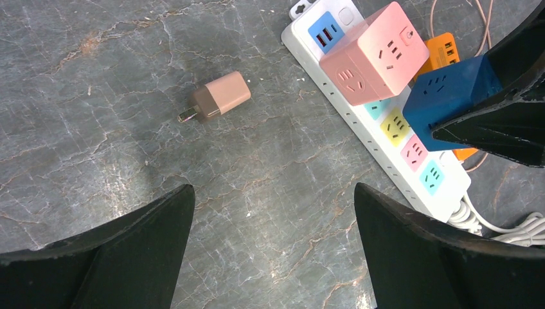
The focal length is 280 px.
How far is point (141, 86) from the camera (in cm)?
23.8
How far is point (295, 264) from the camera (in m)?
0.299
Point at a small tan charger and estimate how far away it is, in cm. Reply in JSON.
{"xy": [220, 96], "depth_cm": 22.3}
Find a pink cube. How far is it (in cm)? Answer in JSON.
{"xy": [377, 57], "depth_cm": 22.3}
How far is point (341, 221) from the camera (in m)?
0.320
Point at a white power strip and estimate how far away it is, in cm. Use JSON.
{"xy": [432, 185], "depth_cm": 33.3}
